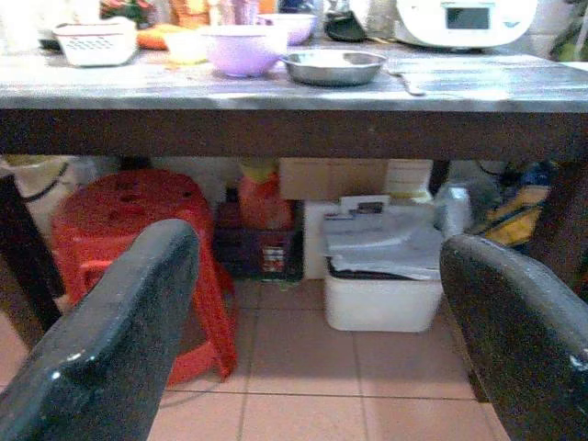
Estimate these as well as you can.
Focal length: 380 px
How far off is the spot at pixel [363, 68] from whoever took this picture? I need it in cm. Looks like 48.9 cm.
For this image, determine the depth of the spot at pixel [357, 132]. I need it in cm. The camera is 52.5 cm from the spot at pixel [357, 132].
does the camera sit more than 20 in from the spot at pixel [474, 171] Yes.
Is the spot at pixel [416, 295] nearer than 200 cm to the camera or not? Yes.
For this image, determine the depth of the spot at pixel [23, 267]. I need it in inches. I'd estimate 28.2 in.
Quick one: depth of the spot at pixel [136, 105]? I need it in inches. 19.1 in or so.
